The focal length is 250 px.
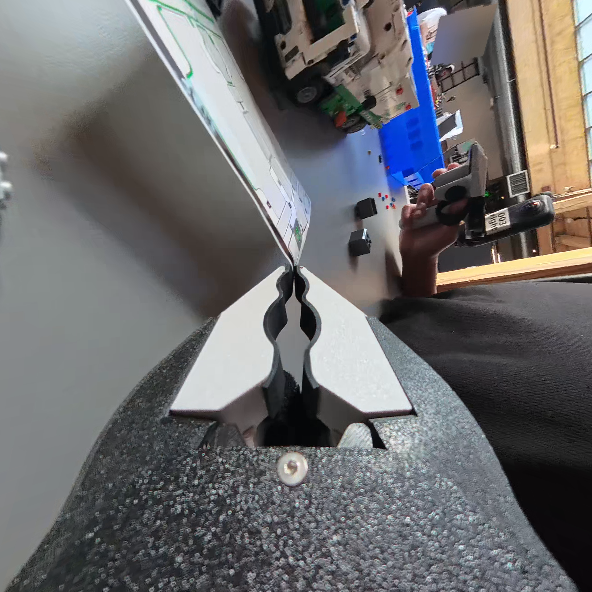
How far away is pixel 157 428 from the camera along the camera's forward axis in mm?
60

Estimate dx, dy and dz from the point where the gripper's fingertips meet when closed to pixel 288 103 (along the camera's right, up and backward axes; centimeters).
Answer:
(-0.7, 16.1, -7.4)

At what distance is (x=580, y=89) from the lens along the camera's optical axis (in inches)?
174.09

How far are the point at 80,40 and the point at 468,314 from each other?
36.4 centimetres

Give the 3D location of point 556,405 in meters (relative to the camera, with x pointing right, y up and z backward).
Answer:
(0.196, -0.082, -0.186)

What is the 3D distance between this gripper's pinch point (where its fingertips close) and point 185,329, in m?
0.070

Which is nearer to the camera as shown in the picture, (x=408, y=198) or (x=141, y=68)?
(x=141, y=68)

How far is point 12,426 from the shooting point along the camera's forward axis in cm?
7.0

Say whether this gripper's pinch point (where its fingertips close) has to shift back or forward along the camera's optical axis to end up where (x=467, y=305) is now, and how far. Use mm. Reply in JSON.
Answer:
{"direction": "forward", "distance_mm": 149}

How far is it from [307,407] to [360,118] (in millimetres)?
369

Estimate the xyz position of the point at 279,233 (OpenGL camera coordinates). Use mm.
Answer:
(-9, 33, -133)

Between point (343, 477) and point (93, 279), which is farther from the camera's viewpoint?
point (93, 279)

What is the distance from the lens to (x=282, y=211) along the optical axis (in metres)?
0.147

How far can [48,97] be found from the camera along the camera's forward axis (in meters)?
0.087

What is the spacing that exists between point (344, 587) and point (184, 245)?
12.5 cm

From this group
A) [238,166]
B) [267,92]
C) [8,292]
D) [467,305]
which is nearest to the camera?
[8,292]

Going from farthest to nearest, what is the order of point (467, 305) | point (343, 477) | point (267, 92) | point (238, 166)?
point (467, 305), point (267, 92), point (238, 166), point (343, 477)

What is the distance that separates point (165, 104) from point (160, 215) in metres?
0.058

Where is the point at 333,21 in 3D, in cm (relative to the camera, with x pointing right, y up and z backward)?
(2.7, 19.6, -17.7)

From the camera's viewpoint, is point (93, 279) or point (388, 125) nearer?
point (93, 279)

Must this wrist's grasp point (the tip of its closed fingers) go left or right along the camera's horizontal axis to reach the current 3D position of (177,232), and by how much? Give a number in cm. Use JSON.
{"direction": "left", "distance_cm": 5.7}

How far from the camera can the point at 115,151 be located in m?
0.102

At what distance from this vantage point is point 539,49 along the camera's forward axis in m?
4.509

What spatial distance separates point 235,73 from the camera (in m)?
0.147

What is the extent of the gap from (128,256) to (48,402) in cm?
5.5

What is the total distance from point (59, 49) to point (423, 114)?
0.612 m

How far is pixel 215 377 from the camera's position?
73 mm
